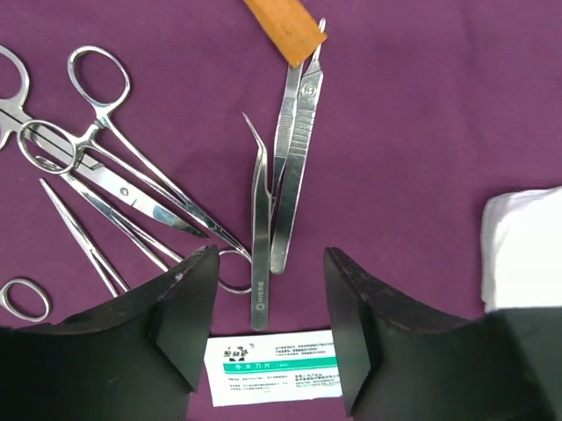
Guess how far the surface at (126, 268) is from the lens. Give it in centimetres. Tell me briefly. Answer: Seen from the camera, the surface at (126, 268) lies at a depth of 18.8 centimetres.
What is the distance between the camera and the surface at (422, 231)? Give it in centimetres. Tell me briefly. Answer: The depth of the surface at (422, 231) is 17.8 centimetres.
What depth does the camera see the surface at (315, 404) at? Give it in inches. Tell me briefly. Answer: The depth of the surface at (315, 404) is 8.5 inches.
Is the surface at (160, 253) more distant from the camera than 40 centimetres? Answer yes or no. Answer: No.
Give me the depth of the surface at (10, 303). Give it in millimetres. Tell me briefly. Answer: In camera coordinates, the surface at (10, 303) has a depth of 196 millimetres.
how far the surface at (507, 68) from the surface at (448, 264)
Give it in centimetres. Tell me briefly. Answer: As the crow flies, the surface at (507, 68) to the surface at (448, 264) is 9.8 centimetres.
